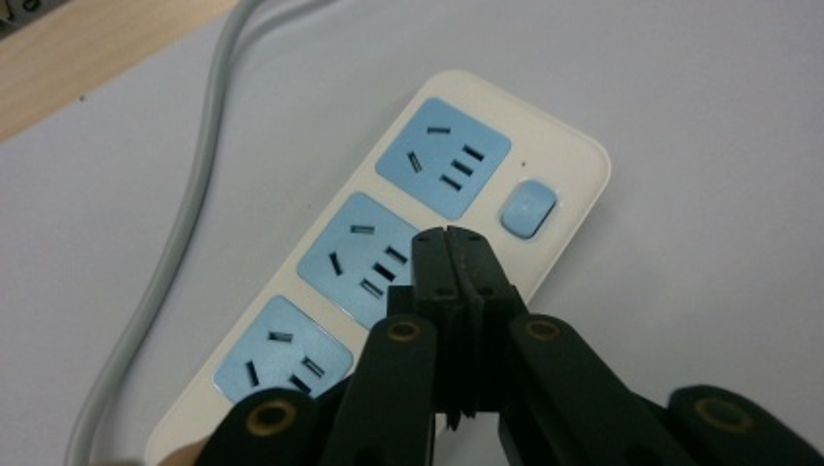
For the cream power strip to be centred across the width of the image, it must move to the left.
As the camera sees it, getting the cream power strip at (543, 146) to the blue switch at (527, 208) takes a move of 0.7 centimeters to the left, 2.0 centimeters down and 0.6 centimeters back.
